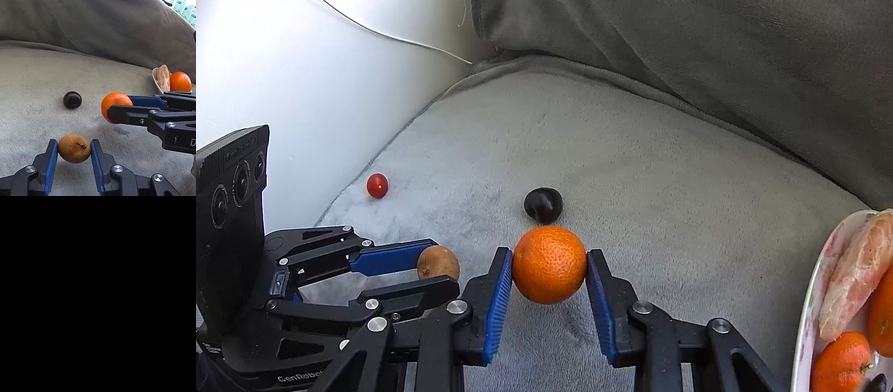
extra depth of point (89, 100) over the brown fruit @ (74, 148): 3.8 inches
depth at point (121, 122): 5.3 inches
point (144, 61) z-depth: 14.1 inches
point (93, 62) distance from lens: 11.2 inches
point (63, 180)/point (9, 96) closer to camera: point (63, 180)
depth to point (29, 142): 4.9 inches
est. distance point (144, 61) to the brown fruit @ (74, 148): 12.8 inches
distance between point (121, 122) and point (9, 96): 5.7 inches
